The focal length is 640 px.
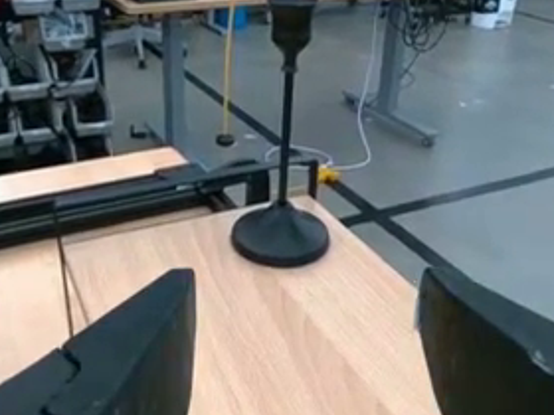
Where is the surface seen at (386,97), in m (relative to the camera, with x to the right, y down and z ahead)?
(0.577, -0.586, 3.417)

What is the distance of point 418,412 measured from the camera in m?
0.328

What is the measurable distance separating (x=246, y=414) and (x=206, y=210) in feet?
1.553

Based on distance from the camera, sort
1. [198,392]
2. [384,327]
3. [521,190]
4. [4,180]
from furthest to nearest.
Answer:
[521,190]
[4,180]
[384,327]
[198,392]

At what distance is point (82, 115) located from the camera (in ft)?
7.953

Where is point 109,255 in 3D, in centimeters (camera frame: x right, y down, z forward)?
(-11.5, 3.3, 43.2)

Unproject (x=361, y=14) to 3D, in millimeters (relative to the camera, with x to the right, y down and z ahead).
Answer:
(701, -1632, 5385)

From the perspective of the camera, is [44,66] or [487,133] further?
[487,133]

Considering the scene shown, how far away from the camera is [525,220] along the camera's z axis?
8.432 ft

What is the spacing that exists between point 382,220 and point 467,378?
8.107 feet

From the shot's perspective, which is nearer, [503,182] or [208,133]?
[503,182]

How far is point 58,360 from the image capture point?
0.232 ft

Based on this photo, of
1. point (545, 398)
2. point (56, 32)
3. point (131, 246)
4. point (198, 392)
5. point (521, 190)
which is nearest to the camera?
point (545, 398)

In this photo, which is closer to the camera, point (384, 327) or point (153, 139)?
point (384, 327)

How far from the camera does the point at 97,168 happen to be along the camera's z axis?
0.854 metres

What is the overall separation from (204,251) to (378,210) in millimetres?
2215

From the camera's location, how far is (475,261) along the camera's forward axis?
2300 mm

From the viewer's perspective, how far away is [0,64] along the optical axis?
2176mm

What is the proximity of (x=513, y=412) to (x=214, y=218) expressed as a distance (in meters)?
0.407

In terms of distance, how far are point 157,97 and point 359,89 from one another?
4.022ft

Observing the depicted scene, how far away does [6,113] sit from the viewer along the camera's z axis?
2.216 meters

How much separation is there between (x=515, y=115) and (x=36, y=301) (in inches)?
133.07

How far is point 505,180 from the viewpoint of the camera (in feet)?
9.443
